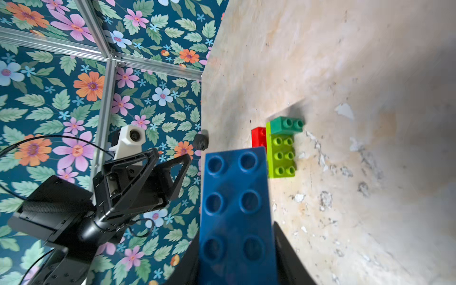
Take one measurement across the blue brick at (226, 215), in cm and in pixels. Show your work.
Physical size ≈ 2.9 cm
Opposite edges: (201, 216), (270, 215)
Apparent size = √((270 - 201)² + (216 - 215)²) = 69 px
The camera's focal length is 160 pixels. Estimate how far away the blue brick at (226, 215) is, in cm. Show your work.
Distance = focal length × physical size / apparent size = 160 × 2.9 / 69 = 6.7 cm
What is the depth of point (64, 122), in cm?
61.5
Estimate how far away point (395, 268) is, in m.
0.11
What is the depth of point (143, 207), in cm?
23.1
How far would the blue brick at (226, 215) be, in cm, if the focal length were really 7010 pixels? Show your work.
Distance = focal length × physical size / apparent size = 7010 × 2.9 / 69 = 294.6 cm
